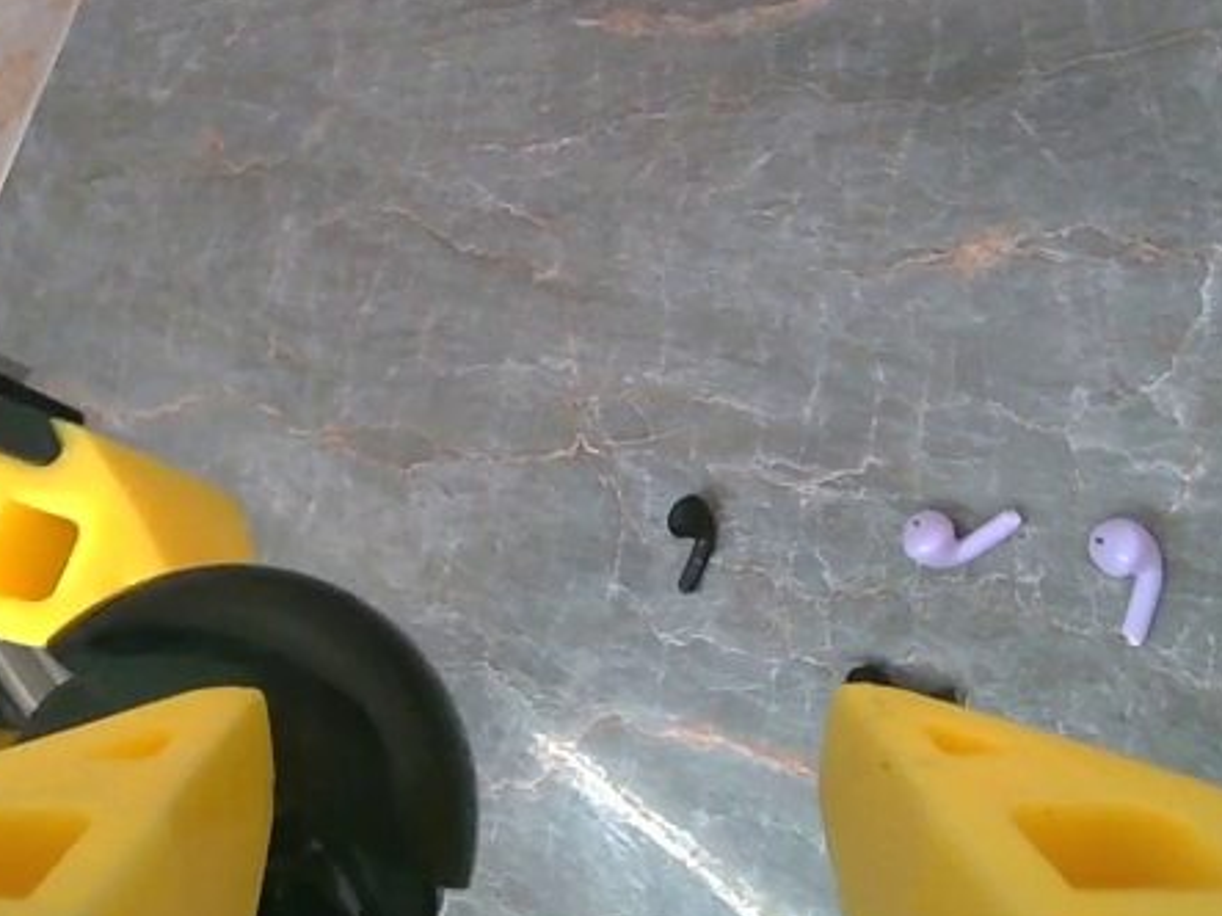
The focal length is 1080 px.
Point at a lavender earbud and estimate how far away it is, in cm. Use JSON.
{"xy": [1124, 550], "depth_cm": 28.5}
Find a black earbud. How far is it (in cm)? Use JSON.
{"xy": [688, 522], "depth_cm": 35.5}
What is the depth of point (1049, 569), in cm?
30.3
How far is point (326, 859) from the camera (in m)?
0.10
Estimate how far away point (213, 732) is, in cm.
8.0
